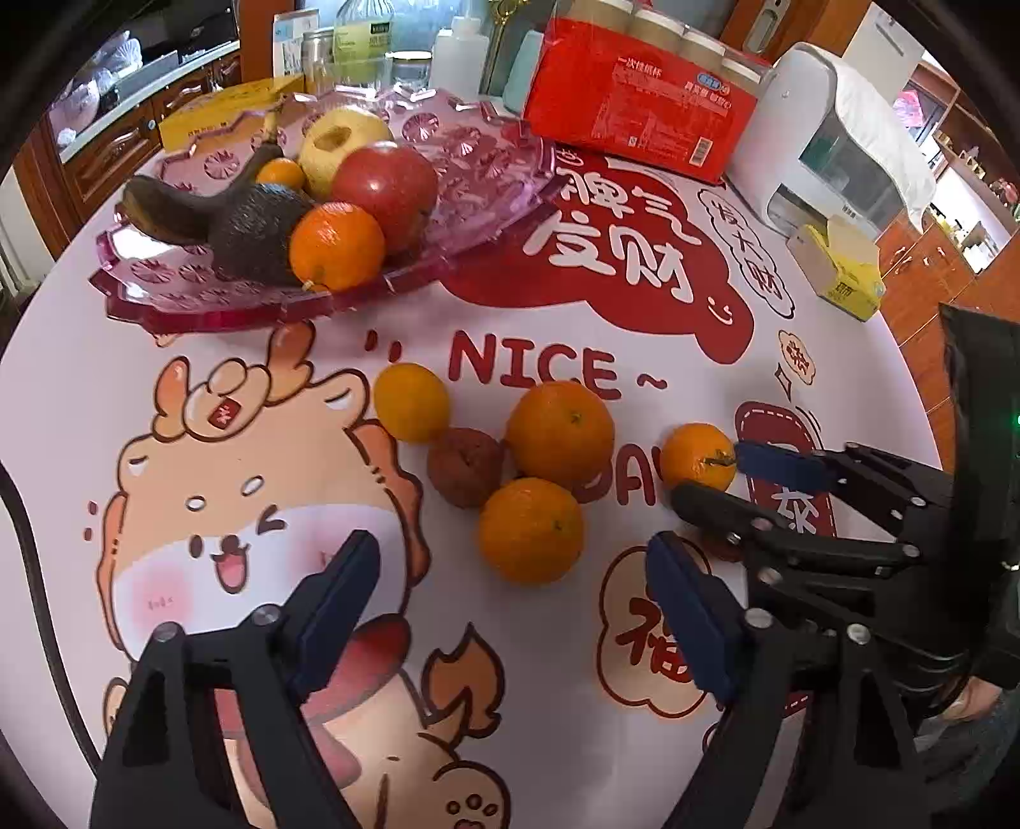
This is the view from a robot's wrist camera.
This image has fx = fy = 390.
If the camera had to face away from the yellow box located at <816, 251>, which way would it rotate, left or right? left
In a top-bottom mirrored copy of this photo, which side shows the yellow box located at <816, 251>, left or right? right
